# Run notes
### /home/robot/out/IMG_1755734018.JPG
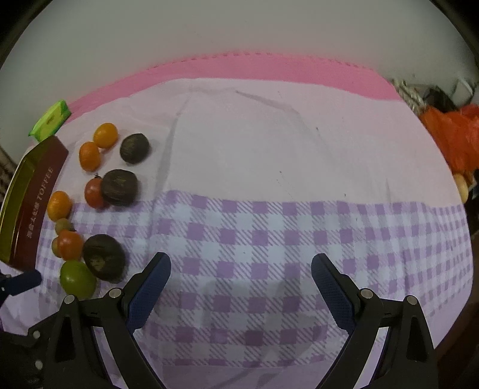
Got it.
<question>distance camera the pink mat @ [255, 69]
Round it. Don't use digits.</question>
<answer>Twenty-eight centimetres.</answer>
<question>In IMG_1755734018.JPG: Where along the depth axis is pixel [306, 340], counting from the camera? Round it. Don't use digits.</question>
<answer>Ten centimetres.</answer>
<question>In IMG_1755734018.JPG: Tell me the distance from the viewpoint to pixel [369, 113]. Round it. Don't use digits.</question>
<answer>Twenty-two centimetres.</answer>
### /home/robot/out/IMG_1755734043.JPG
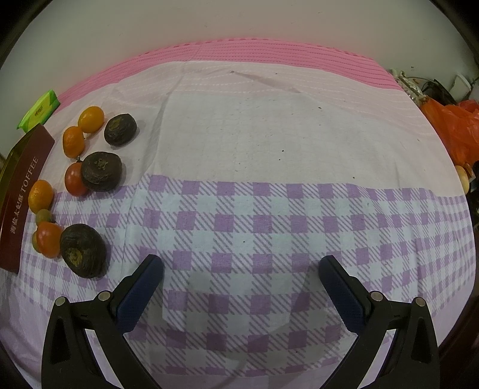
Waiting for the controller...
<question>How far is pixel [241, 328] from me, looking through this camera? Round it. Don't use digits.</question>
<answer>Nine centimetres.</answer>
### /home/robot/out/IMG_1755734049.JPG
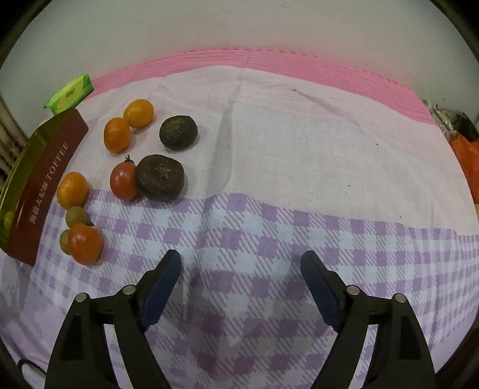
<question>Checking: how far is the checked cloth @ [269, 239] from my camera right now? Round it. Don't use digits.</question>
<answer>Twelve centimetres.</answer>
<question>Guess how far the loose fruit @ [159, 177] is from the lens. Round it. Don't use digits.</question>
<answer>Twelve centimetres.</answer>
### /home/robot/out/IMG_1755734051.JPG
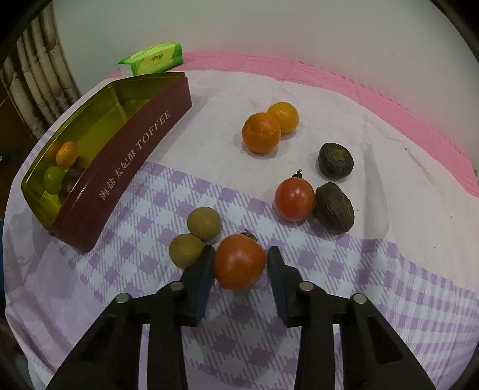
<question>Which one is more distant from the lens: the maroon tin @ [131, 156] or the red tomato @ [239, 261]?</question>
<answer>The maroon tin.</answer>
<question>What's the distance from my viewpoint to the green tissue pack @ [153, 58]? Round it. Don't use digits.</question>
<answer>Twenty-seven centimetres.</answer>
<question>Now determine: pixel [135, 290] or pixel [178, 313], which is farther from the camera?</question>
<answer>Pixel [135, 290].</answer>
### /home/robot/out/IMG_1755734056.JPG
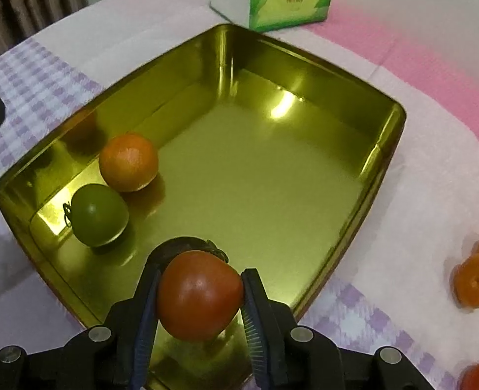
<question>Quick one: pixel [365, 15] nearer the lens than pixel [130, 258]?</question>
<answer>No.</answer>
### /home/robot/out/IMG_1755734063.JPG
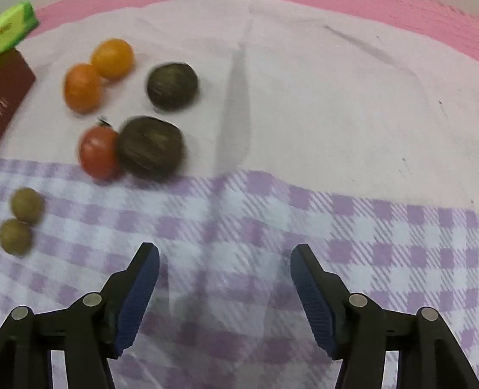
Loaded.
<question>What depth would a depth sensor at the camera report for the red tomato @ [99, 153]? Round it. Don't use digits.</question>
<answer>Thirteen centimetres.</answer>
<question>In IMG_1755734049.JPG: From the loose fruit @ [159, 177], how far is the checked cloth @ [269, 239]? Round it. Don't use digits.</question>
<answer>Nine centimetres.</answer>
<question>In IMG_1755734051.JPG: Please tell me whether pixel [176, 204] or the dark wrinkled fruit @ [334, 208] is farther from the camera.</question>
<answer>Pixel [176, 204].</answer>
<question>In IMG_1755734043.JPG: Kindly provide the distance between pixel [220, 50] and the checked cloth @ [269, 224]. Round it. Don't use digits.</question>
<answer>Thirty-four centimetres.</answer>
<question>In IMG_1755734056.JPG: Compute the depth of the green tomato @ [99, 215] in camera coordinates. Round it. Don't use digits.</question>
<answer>Fifteen centimetres.</answer>
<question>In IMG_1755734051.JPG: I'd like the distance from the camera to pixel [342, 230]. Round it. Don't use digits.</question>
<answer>Twelve centimetres.</answer>
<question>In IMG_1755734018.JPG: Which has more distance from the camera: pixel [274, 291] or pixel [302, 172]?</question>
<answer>Pixel [302, 172].</answer>
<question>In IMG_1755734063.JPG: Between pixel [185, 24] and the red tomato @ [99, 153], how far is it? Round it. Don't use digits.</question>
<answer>Eighteen centimetres.</answer>
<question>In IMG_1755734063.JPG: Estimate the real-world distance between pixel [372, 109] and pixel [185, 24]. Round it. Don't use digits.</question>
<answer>Twenty centimetres.</answer>
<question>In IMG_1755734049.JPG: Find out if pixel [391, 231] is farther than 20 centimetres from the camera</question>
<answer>No.</answer>
